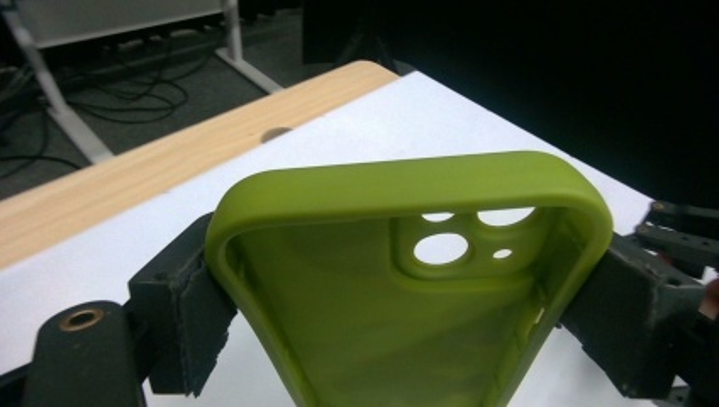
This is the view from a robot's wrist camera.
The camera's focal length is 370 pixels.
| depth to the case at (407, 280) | 8.5 cm |
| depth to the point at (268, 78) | 169.3 cm |
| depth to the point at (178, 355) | 6.7 cm |
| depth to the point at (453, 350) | 10.4 cm |
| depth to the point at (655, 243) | 25.0 cm |
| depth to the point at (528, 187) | 6.3 cm |
